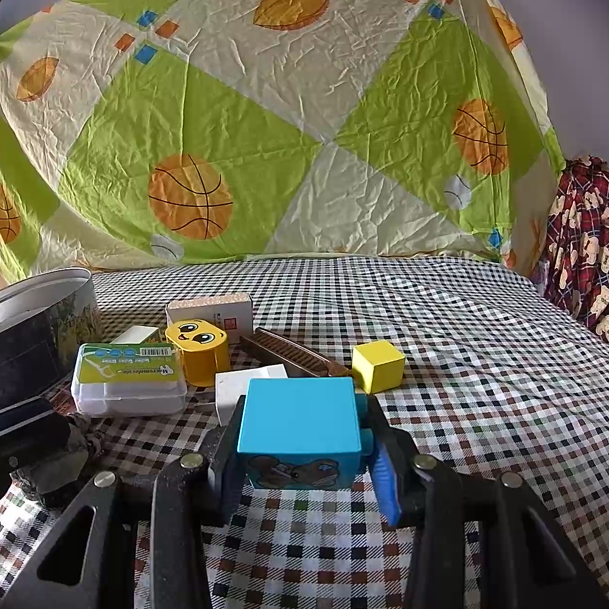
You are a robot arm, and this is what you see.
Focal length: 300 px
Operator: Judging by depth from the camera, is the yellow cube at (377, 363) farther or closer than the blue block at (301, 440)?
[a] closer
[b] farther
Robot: [b]
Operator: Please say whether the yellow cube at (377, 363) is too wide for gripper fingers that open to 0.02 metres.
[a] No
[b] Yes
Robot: [b]
